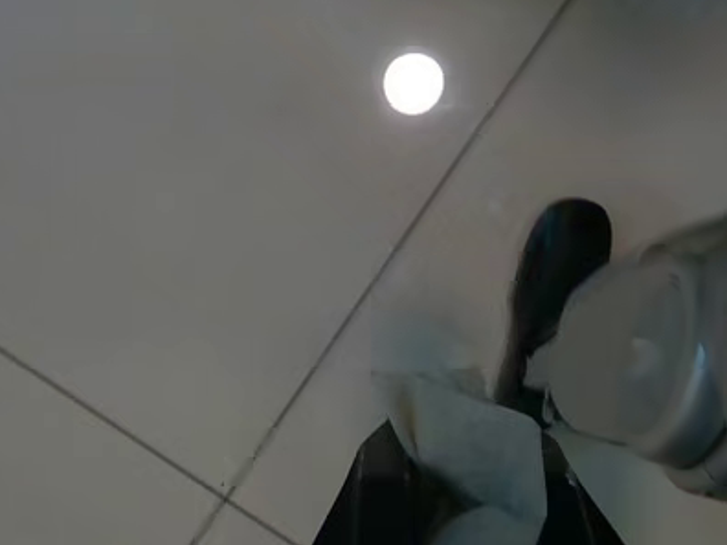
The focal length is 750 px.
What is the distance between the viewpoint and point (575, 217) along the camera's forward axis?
55.8 cm

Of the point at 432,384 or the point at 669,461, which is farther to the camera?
the point at 669,461

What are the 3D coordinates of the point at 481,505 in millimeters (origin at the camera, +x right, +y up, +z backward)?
(13, -25, -78)

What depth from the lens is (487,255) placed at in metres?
0.631

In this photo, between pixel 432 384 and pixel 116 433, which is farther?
pixel 116 433

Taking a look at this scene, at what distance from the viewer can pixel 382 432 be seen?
0.089 metres

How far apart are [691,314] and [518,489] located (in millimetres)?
161

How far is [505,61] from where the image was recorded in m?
0.618

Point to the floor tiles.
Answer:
(61, 266)

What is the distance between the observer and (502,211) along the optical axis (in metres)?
0.628

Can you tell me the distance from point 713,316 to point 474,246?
0.429m

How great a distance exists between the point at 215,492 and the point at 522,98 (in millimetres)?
429

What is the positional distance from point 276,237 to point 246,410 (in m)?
0.153

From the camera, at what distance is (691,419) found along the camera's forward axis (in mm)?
224

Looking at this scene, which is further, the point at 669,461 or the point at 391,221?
the point at 391,221

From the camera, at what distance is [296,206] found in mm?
640

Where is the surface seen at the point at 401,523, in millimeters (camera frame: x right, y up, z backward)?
(4, -25, -74)

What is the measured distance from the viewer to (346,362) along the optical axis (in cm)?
64.5
